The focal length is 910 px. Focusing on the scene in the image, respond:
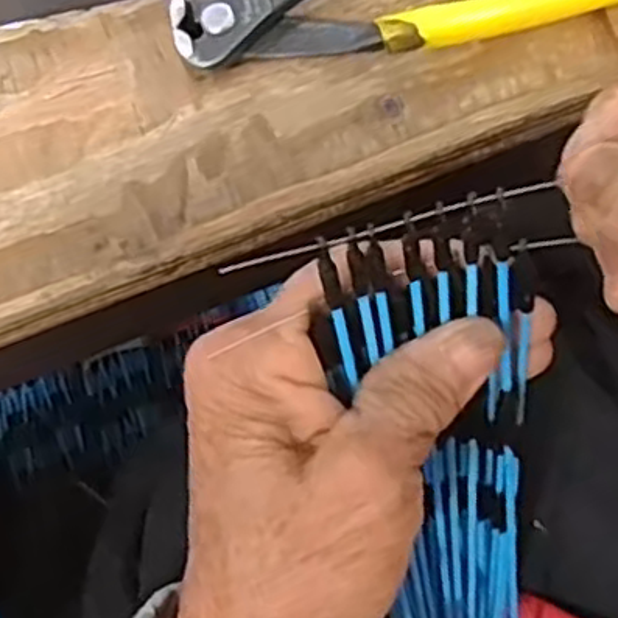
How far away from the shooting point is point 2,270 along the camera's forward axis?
26.9 centimetres

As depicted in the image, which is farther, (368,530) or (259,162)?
(259,162)

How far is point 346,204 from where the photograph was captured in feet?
0.896

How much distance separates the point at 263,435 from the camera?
21.1cm

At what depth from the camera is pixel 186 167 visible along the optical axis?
0.273 meters

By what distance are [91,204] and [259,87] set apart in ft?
0.205

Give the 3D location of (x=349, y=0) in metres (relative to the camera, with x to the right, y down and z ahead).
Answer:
(0.013, -0.100, 0.285)

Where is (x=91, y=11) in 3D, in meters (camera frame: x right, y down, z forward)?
(-0.072, -0.098, 0.295)

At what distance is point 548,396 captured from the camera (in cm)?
37.0

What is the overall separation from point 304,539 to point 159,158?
127mm

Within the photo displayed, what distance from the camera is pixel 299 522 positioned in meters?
0.205

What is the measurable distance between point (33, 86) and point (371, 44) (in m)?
0.110

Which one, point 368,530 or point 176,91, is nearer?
point 368,530

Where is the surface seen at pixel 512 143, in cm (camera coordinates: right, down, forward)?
(6.3, -5.1, 27.5)

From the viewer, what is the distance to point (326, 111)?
27.4 centimetres

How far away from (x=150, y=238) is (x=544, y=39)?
13.5 cm

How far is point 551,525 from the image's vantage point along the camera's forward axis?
14.50 inches

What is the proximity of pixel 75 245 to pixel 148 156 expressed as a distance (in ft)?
0.113

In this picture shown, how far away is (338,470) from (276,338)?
0.108 feet

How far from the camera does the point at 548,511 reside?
0.370 meters
